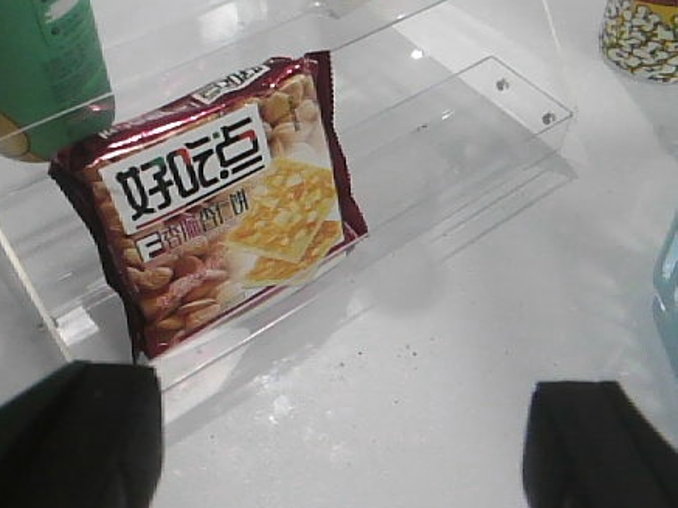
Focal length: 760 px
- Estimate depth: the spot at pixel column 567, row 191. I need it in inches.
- 19.7 inches
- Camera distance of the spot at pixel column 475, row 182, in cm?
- 50.5 centimetres
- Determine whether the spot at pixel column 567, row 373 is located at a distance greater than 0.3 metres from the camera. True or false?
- true
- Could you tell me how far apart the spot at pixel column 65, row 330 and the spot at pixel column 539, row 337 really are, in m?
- 0.264 metres
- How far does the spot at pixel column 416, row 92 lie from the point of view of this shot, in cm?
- 56.2 centimetres
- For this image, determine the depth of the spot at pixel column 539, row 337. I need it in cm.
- 42.9 centimetres
